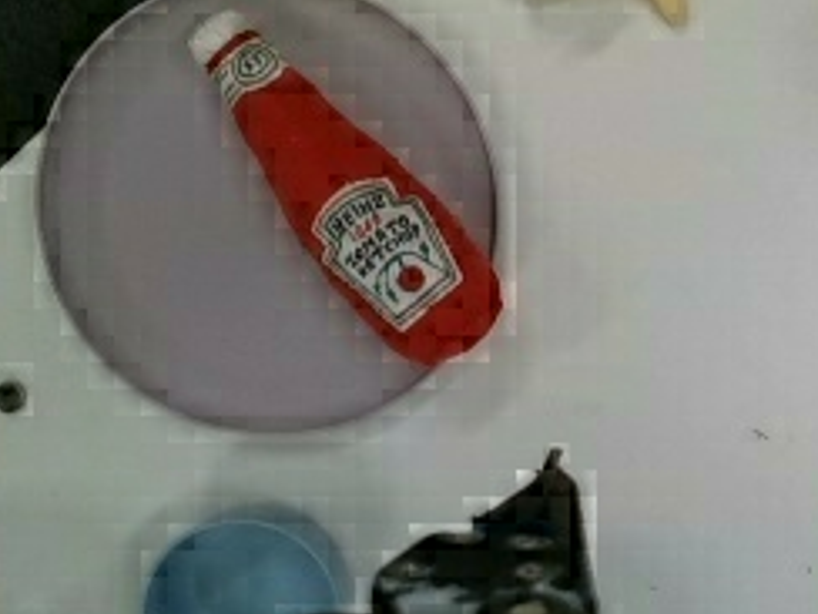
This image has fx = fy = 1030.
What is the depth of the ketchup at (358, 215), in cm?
52.5
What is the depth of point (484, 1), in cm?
54.4
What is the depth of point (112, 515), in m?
0.545
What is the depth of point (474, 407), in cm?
54.6
